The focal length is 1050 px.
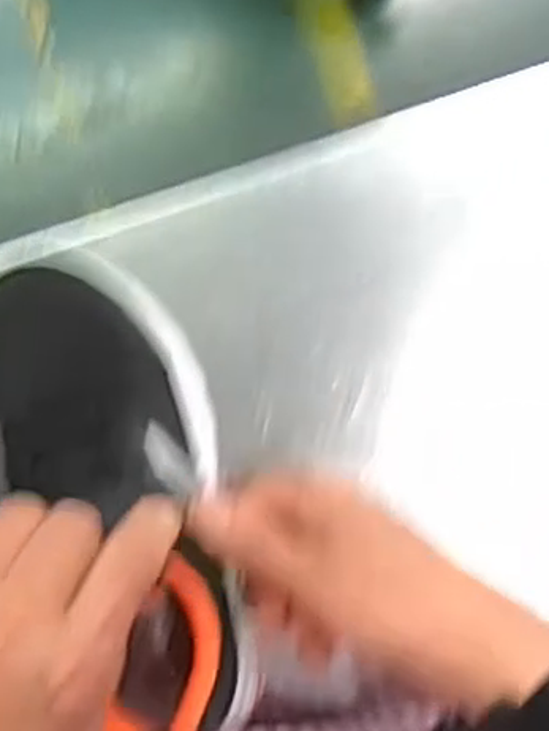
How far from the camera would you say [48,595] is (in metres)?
0.310

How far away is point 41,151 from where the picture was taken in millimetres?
506

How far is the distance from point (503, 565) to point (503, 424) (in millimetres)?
177

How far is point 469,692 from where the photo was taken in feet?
1.128

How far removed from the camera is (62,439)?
1.264 ft

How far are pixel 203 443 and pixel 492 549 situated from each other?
0.971 metres

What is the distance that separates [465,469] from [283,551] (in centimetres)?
96.4

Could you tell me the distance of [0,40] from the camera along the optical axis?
514 mm

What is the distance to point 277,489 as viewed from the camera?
15.95 inches

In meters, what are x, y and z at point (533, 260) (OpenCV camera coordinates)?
(0.315, -0.128, 1.287)

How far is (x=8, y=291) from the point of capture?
1.399ft

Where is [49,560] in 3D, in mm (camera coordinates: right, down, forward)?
(-68, 59, 316)

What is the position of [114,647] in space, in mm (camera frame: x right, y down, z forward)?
(-48, 84, 314)

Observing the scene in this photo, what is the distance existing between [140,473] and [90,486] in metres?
0.021

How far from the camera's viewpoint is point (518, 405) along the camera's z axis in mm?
1353

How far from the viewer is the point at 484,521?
134.1 centimetres
